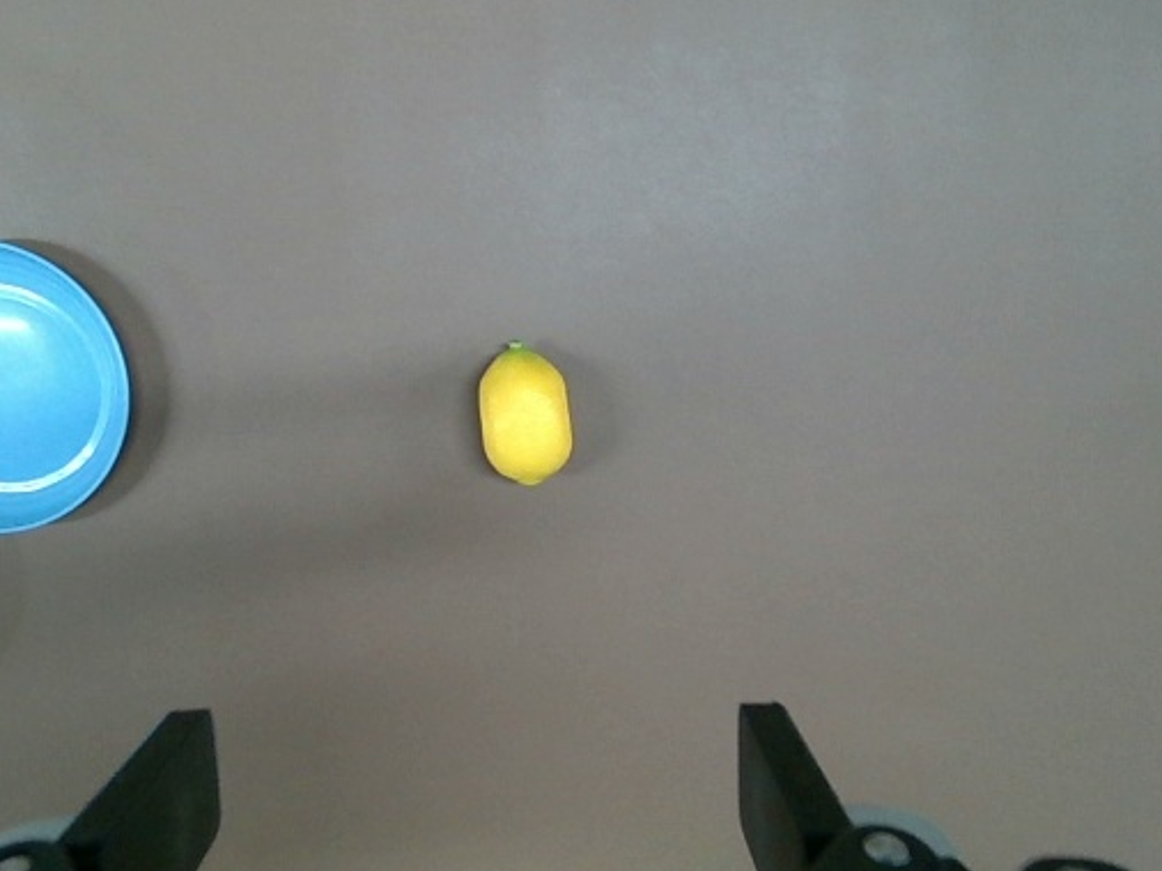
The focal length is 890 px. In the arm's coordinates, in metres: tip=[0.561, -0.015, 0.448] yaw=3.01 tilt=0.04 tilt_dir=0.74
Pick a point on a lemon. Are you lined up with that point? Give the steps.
Lemon: pixel (520, 396)
Going straight down, the gripper lands at: (529, 401)
Error right in the image ~ -0.005 m
Error up in the image ~ 0.002 m
Image right, in the arm's axes = (cos(yaw), sin(yaw)) = (cos(3.01), sin(3.01)) = (-0.991, 0.131)
Image up, in the arm's axes = (-sin(yaw), cos(yaw)) = (-0.131, -0.991)
Move = error right * image right + error up * image up = -0.005 * (-0.991, 0.131) + 0.002 * (-0.131, -0.991) = (0.005, -0.003) m
Goal = tip + move = (0.561, -0.015) + (0.005, -0.003) = (0.566, -0.018) m
Distance to move = sqrt(0.005**2 + (-0.003)**2) = 0.006 m
Lined up (within 0.02 m)? 0.006 < 0.02, so yes
